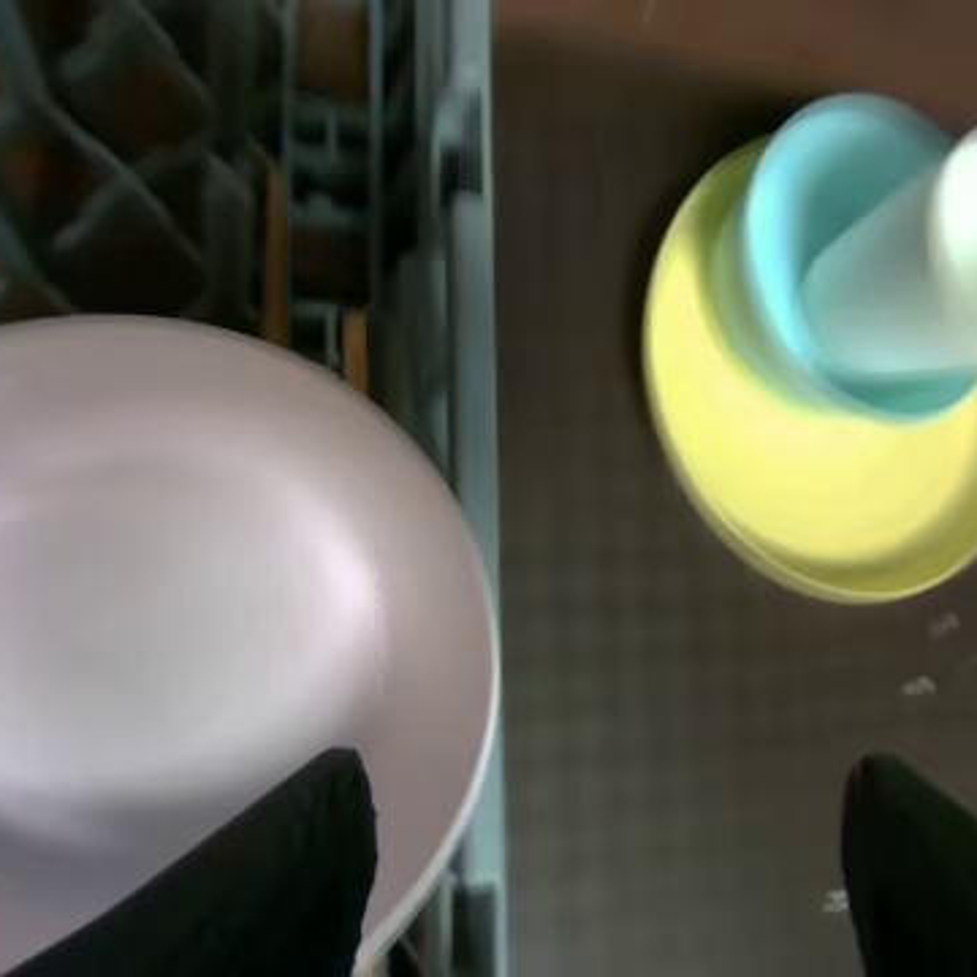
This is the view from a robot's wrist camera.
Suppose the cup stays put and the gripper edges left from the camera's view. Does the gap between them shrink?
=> No
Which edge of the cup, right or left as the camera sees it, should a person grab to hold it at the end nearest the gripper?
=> Left
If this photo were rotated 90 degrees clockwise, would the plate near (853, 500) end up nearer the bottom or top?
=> Bottom
